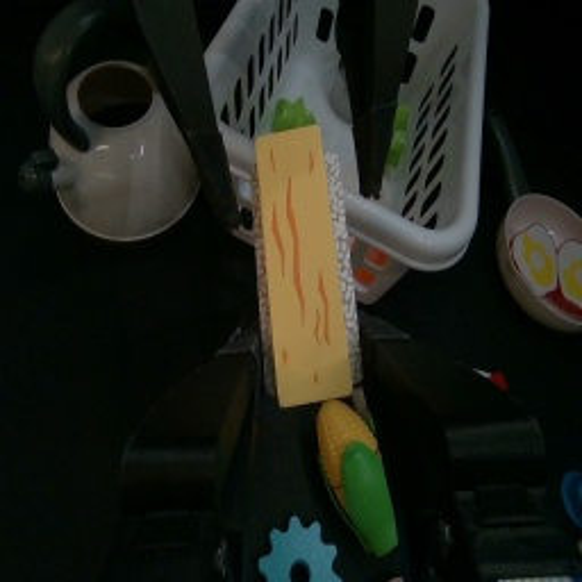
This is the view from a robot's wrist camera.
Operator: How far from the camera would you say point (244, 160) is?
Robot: 19.3 centimeters
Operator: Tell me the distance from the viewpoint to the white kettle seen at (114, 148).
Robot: 23.3 centimeters
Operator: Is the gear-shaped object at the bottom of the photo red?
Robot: No, the gear-shaped object is blue.
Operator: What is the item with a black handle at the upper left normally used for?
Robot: Boiling water
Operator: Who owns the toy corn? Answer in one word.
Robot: Unknown
